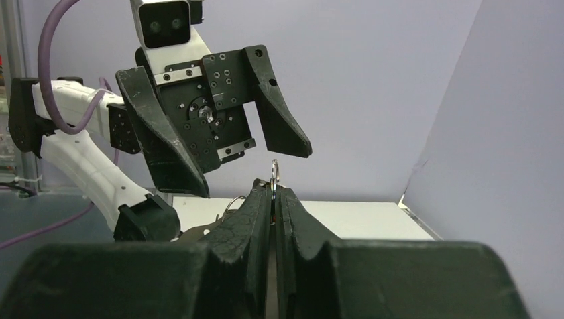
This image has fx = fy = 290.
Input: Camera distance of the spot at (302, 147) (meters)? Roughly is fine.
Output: Close to 0.22 m.
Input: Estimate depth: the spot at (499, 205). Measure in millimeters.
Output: Its depth is about 698 mm.
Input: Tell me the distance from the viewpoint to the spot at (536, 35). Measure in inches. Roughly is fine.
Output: 25 in from the camera.
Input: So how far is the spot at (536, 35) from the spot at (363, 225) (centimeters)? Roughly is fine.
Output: It comes to 59 cm.
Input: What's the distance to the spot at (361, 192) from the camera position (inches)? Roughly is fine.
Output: That's 37 in.
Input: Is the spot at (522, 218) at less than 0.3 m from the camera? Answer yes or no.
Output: No
